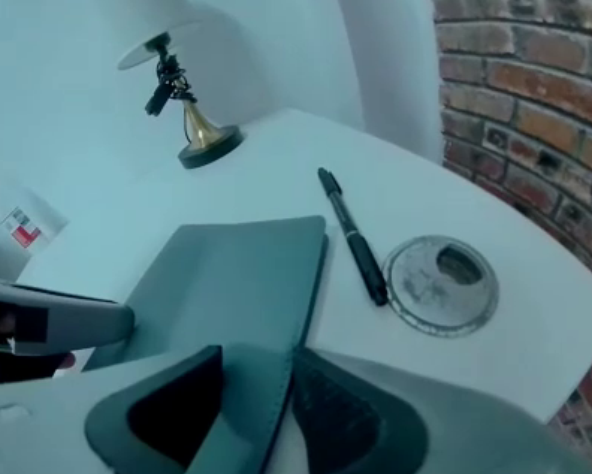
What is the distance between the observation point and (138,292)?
0.141 meters

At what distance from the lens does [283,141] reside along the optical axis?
329mm

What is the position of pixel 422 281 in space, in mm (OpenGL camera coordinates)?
(71, -25, -121)

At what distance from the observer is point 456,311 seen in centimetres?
10.5

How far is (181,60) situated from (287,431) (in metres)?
0.574

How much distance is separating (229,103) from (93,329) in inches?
19.48

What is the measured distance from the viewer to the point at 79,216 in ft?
1.416

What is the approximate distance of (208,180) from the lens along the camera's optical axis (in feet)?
0.999

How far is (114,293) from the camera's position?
0.180 m

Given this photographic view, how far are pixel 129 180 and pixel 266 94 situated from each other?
0.392 m

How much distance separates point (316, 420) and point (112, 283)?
9.37 inches

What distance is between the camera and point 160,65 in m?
0.264

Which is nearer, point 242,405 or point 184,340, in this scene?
point 242,405

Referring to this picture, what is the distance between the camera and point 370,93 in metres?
0.395

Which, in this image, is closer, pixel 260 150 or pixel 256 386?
pixel 256 386

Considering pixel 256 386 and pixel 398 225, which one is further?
pixel 398 225

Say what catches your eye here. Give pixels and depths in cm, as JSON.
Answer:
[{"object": "notebook", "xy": [227, 292], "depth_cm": 12.9}]

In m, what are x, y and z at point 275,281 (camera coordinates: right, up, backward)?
(-0.011, -0.026, -0.128)
